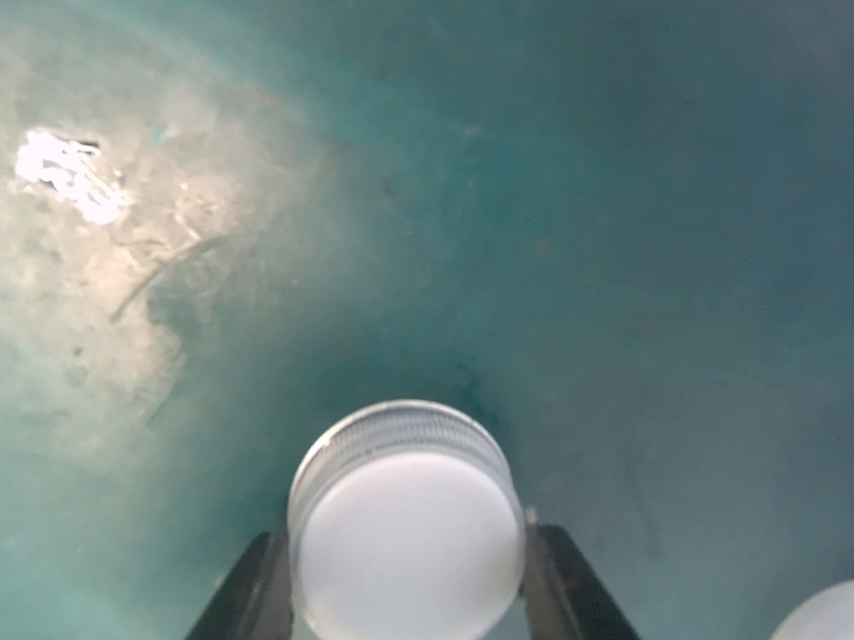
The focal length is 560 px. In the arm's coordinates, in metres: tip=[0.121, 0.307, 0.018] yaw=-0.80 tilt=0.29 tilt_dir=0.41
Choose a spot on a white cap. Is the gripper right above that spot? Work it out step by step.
White cap: at (404, 516)
Going straight down, the gripper lands at: (395, 567)
Offset right in the image ~ 0.001 m
Offset up in the image ~ 0.013 m
Image right, in the arm's axes = (cos(yaw), sin(yaw)) = (cos(-0.80), sin(-0.80)) = (0.697, -0.717)
Image up, in the arm's axes = (-sin(yaw), cos(yaw)) = (0.717, 0.697)
Move = offset right * image right + offset up * image up = 0.001 * (0.697, -0.717) + 0.013 * (0.717, 0.697) = (0.010, 0.008) m
Goal = tip + move = (0.121, 0.307) + (0.010, 0.008) = (0.131, 0.315) m
Distance to move = sqrt(0.010**2 + 0.008**2) = 0.013 m
Lined up (within 0.02 m)? 0.013 < 0.02, so yes
